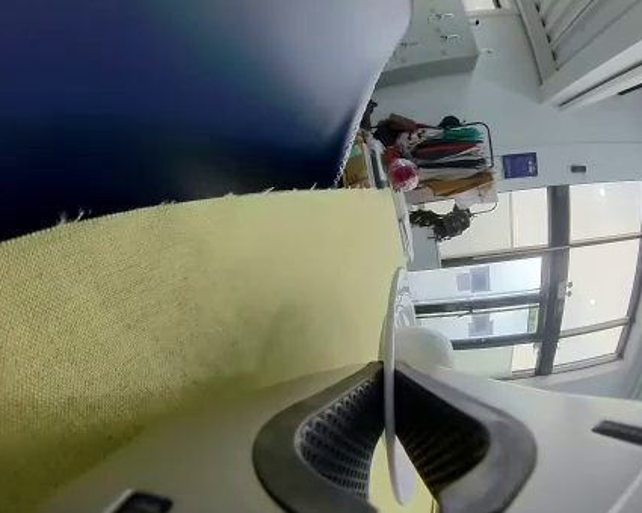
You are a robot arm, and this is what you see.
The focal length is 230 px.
At what distance from the camera does the spot at pixel (363, 47) appear, in m?
0.13 m.
Check: the spot at pixel (455, 279) nearer than 2 m to camera?
No.
What's farther from the viewpoint: the spot at pixel (515, 245) or the spot at pixel (438, 144)?
The spot at pixel (515, 245).
